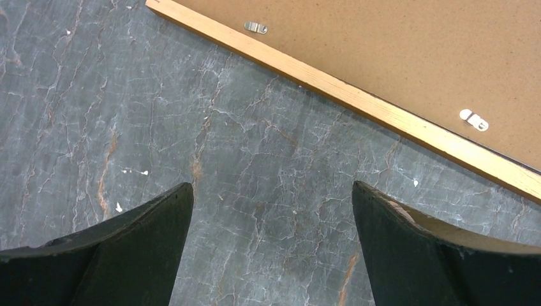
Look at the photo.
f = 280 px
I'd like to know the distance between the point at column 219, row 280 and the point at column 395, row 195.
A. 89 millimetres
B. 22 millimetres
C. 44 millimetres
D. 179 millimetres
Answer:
D
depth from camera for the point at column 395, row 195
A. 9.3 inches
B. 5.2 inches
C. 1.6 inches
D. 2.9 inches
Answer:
A
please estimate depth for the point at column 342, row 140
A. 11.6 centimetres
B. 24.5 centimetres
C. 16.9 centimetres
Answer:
B
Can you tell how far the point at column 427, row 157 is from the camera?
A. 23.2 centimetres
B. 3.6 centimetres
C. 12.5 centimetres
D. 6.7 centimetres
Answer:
A
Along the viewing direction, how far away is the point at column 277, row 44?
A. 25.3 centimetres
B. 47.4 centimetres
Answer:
A
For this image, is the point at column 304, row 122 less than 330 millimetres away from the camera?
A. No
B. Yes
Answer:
B
